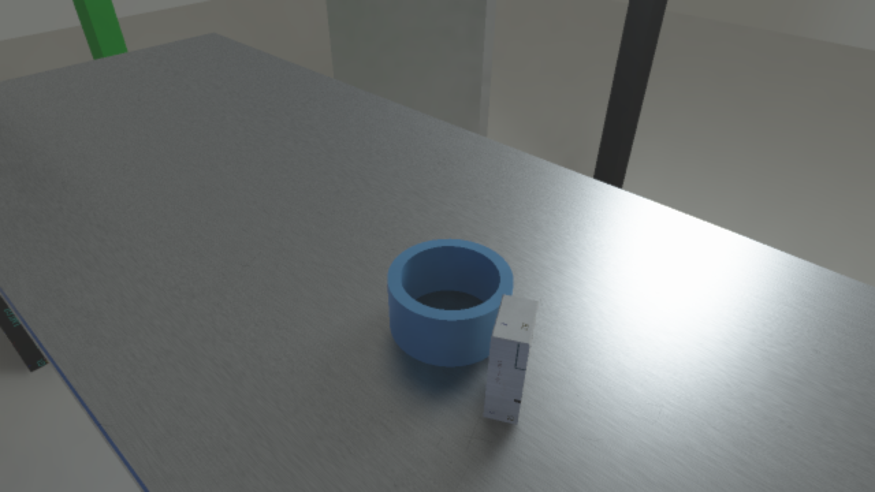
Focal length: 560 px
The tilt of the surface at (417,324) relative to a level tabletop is 90°.
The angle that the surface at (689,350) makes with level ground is 0°.
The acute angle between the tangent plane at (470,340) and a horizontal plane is 90°.
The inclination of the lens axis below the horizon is 37°.
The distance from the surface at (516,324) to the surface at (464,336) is 2.6 in.
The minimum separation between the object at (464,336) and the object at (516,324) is 0.6 in.
